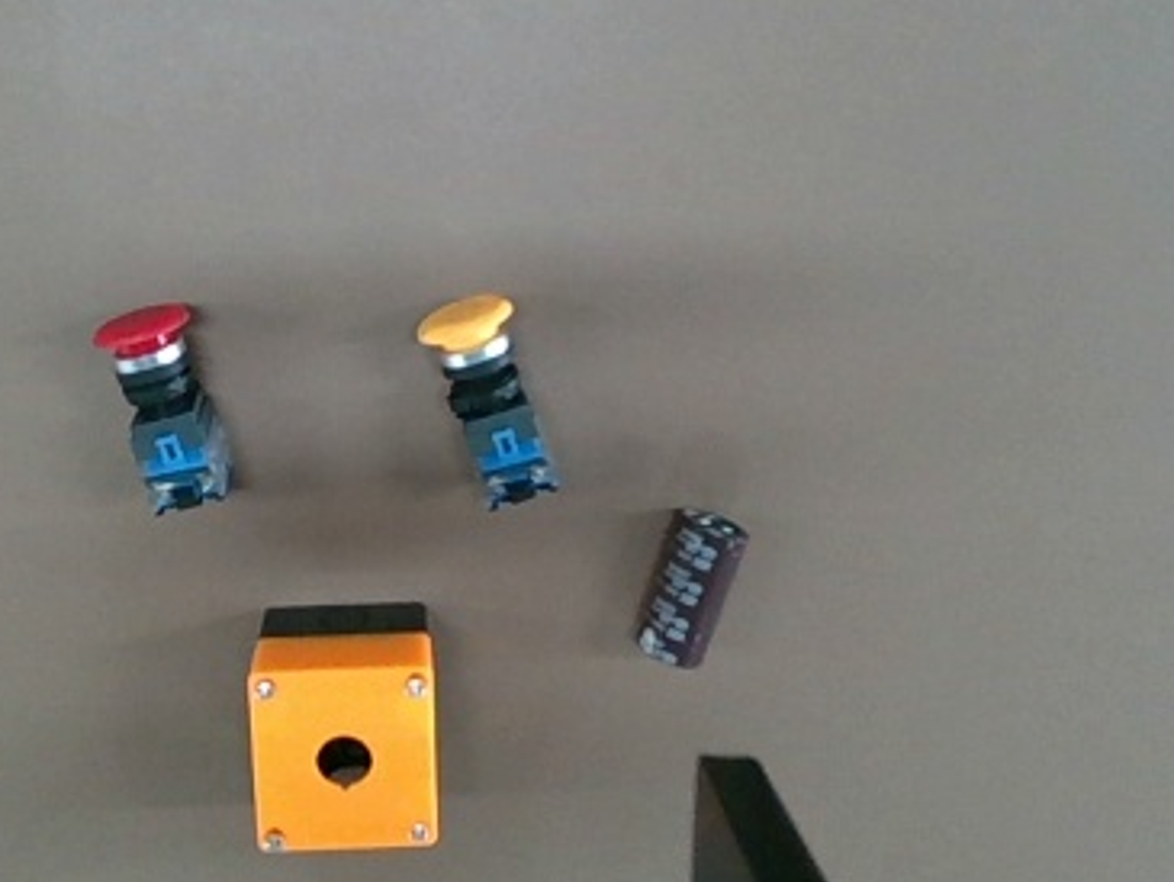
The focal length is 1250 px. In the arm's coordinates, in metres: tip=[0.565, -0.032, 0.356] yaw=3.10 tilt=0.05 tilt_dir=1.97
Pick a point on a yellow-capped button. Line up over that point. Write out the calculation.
Yellow-capped button: at (474, 320)
Going straight down, the gripper lands at: (368, 335)
Error right in the image ≈ 0.042 m
Error up in the image ≈ 0.011 m
Image right, in the arm's axes = (cos(yaw), sin(yaw)) = (cos(3.10), sin(3.10)) = (-0.999, 0.042)
Image up, in the arm's axes = (-sin(yaw), cos(yaw)) = (-0.042, -0.999)
Move = error right × image right + error up × image up = 0.042 × (-0.999, 0.042) + 0.011 × (-0.042, -0.999) = (-0.042, -0.009) m
Goal = tip + move = (0.565, -0.032) + (-0.042, -0.009) = (0.523, -0.041) m
Distance to move = √((-0.042)² + (-0.009)²) = 0.043 m
Lined up already (within 0.02 m)? 0.043 ≥ 0.02, so no
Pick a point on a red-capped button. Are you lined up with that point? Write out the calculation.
Red-capped button: at (133, 336)
Going straight down, the gripper lands at: (368, 335)
Error right in the image ≈ -0.089 m
Error up in the image ≈ 0.006 m
Image right, in the arm's axes = (cos(yaw), sin(yaw)) = (cos(3.10), sin(3.10)) = (-0.999, 0.042)
Image up, in the arm's axes = (-sin(yaw), cos(yaw)) = (-0.042, -0.999)
Move = error right × image right + error up × image up = -0.089 × (-0.999, 0.042) + 0.006 × (-0.042, -0.999) = (0.089, -0.010) m
Goal = tip + move = (0.565, -0.032) + (0.089, -0.010) = (0.654, -0.042) m
Distance to move = √(0.089² + (-0.010)²) = 0.090 m
Lined up (within 0.02 m)? 0.090 ≥ 0.02, so no
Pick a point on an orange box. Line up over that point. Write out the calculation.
Orange box: at (339, 690)
Going straight down, the gripper lands at: (368, 335)
Error right in the image ≈ -0.013 m
Error up in the image ≈ -0.131 m
Image right, in the arm's axes = (cos(yaw), sin(yaw)) = (cos(3.10), sin(3.10)) = (-0.999, 0.042)
Image up, in the arm's axes = (-sin(yaw), cos(yaw)) = (-0.042, -0.999)
Move = error right × image right + error up × image up = -0.013 × (-0.999, 0.042) + (-0.131) × (-0.042, -0.999) = (0.018, 0.130) m
Goal = tip + move = (0.565, -0.032) + (0.018, 0.130) = (0.583, 0.098) m
Distance to move = √(0.018² + 0.130²) = 0.131 m
Lined up already (within 0.02 m)? 0.131 ≥ 0.02, so no
